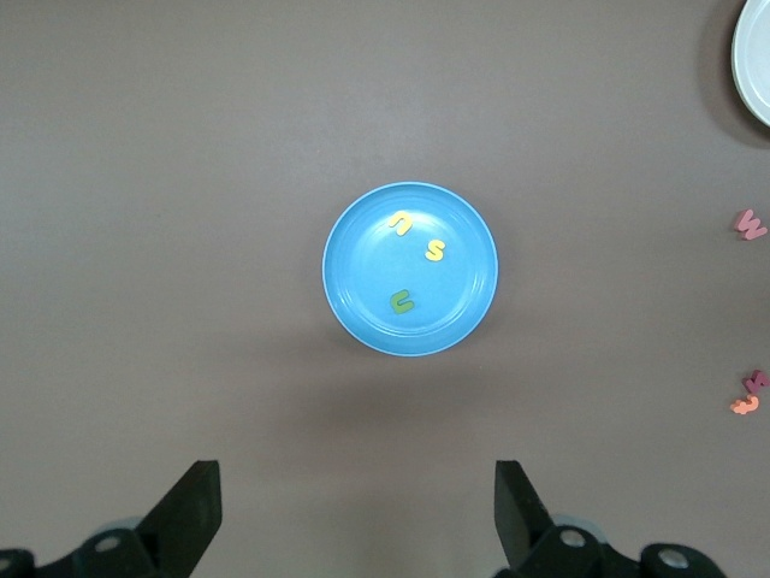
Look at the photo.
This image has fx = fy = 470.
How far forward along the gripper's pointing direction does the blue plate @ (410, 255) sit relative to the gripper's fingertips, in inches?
15 inches
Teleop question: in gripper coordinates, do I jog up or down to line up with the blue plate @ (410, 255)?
up
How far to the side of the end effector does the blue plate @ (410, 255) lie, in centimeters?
right: 4 centimeters
